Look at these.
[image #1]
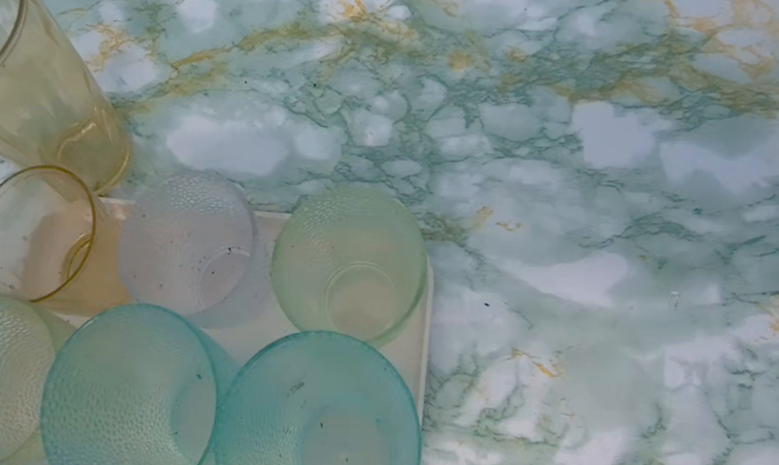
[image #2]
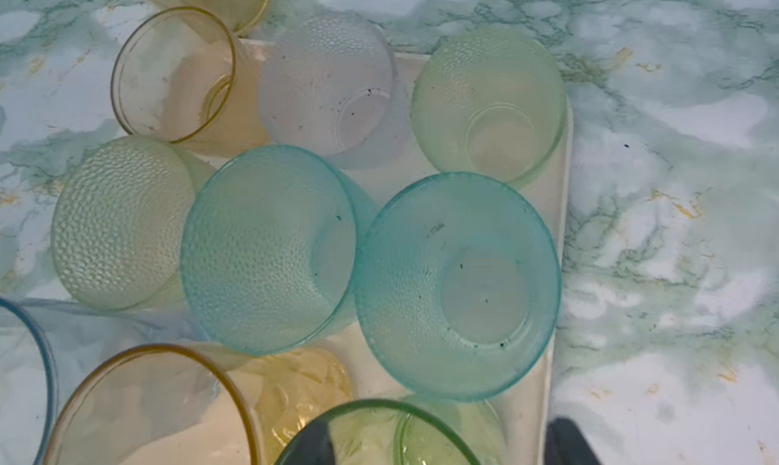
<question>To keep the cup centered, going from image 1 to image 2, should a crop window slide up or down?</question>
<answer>up</answer>
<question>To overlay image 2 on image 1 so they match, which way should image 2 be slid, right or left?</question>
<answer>left</answer>
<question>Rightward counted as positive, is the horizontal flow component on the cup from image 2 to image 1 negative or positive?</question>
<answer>negative</answer>
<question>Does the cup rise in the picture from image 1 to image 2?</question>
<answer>yes</answer>
